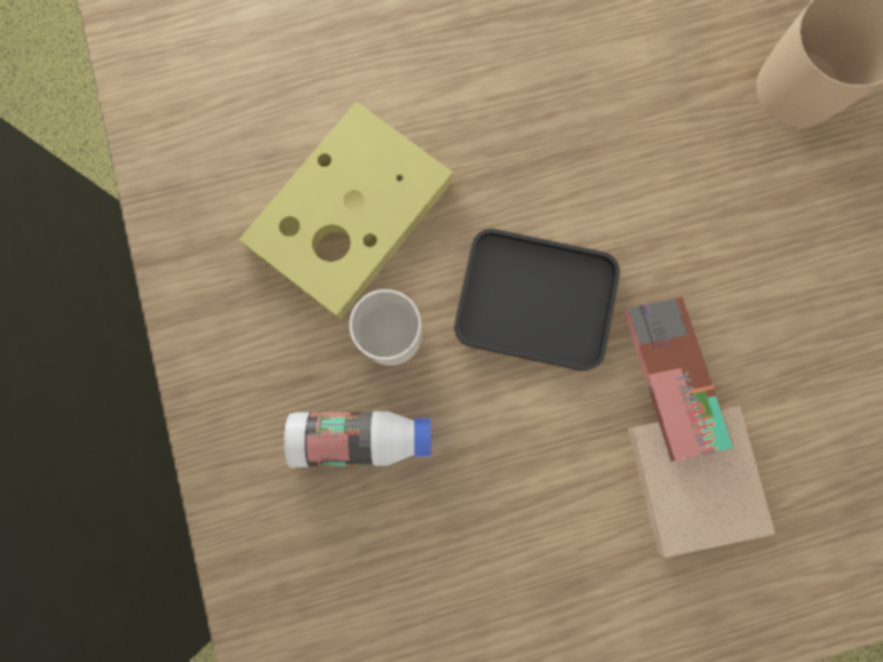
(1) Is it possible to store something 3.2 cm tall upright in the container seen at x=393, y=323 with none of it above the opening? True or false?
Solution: True
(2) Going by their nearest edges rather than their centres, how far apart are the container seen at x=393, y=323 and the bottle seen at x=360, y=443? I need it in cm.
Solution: About 3.9 cm
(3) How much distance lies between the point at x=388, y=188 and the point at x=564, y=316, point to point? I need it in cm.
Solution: About 18.8 cm
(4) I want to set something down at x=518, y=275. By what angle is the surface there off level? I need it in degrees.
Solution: About 0 degrees
